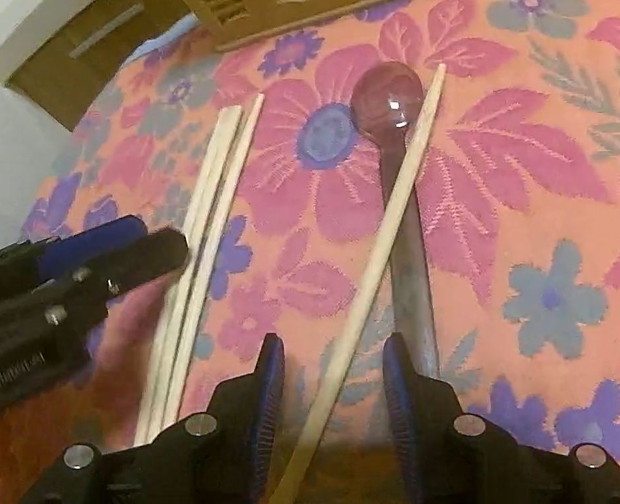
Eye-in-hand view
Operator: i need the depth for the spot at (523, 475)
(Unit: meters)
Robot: 0.060 m from the camera.
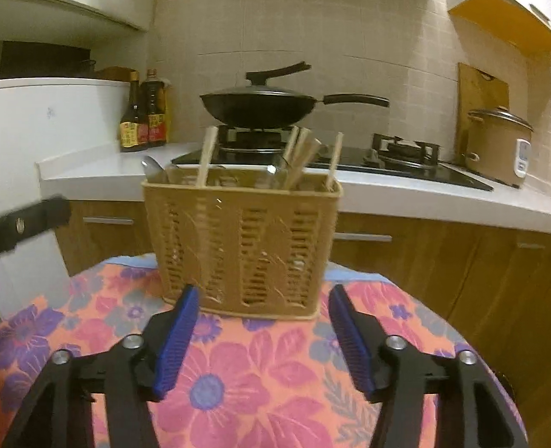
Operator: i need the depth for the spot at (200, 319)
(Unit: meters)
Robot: 0.265 m from the camera.
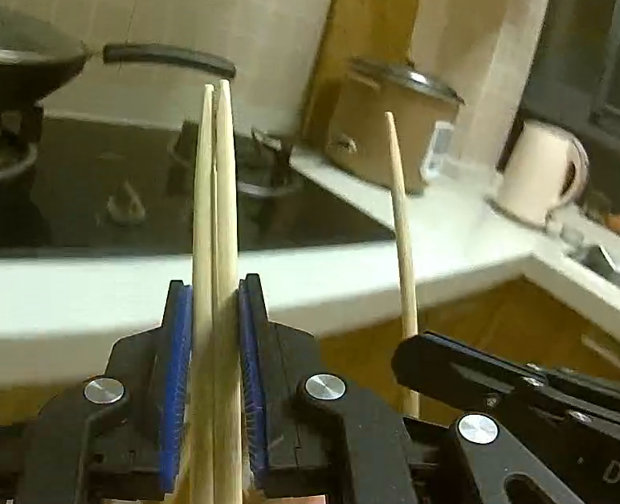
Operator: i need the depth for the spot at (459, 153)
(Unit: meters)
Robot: 1.393 m from the camera.
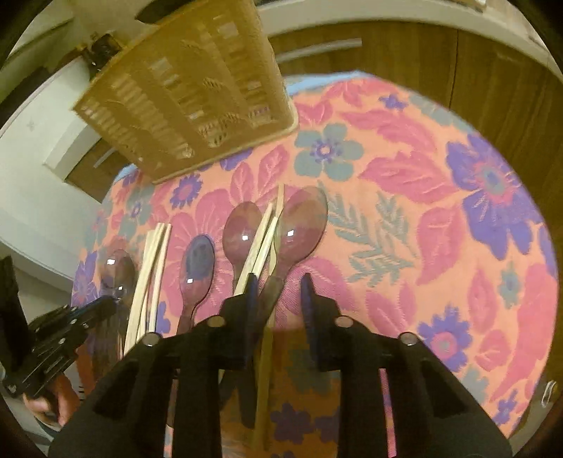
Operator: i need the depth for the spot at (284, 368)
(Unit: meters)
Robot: 0.113 m from the camera.
